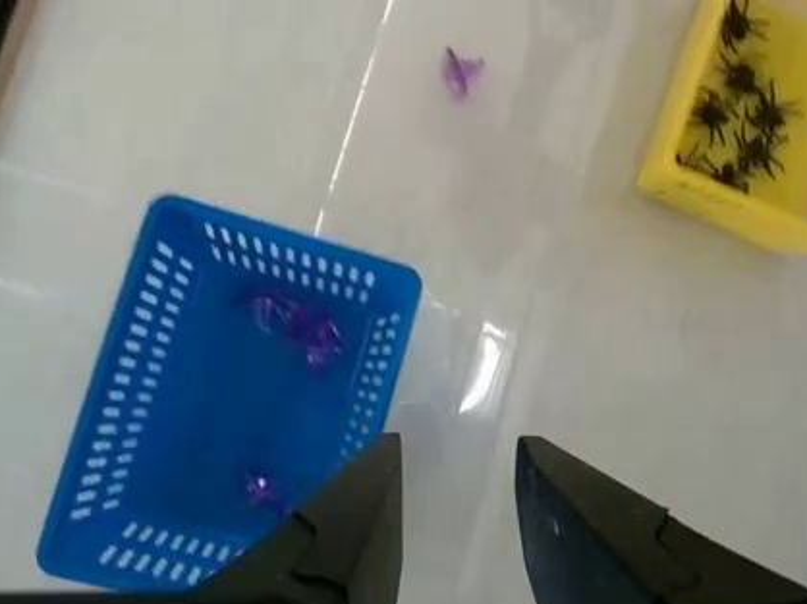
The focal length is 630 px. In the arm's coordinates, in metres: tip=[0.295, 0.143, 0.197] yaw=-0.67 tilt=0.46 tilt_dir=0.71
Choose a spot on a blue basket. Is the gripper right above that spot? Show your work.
Blue basket: pixel (213, 408)
Going straight down, the gripper lands at: (391, 434)
Error right in the picture ≈ -0.084 m
Error up in the picture ≈ 0.013 m
Picture right, in the arm's axes = (cos(yaw), sin(yaw)) = (cos(-0.67), sin(-0.67)) = (0.784, -0.621)
Picture up, in the arm's axes = (-sin(yaw), cos(yaw)) = (0.621, 0.784)
Move = error right × picture right + error up × picture up = -0.084 × (0.784, -0.621) + 0.013 × (0.621, 0.784) = (-0.058, 0.062) m
New position = tip + move = (0.295, 0.143) + (-0.058, 0.062) = (0.237, 0.205) m
Distance to move = √((-0.058)² + 0.062²) = 0.085 m
Lined up (within 0.02 m)? 0.085 ≥ 0.02, so no
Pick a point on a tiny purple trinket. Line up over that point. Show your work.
Tiny purple trinket: pixel (462, 68)
Going straight down, the gripper lands at: (391, 434)
Error right in the picture ≈ 0.037 m
Error up in the picture ≈ 0.188 m
Picture right, in the arm's axes = (cos(yaw), sin(yaw)) = (cos(-0.67), sin(-0.67)) = (0.784, -0.621)
Picture up, in the arm's axes = (-sin(yaw), cos(yaw)) = (0.621, 0.784)
Move = error right × picture right + error up × picture up = 0.037 × (0.784, -0.621) + 0.188 × (0.621, 0.784) = (0.146, 0.124) m
New position = tip + move = (0.295, 0.143) + (0.146, 0.124) = (0.441, 0.267) m
Distance to move = √(0.146² + 0.124²) = 0.192 m
Already lined up (within 0.02 m)? 0.192 ≥ 0.02, so no
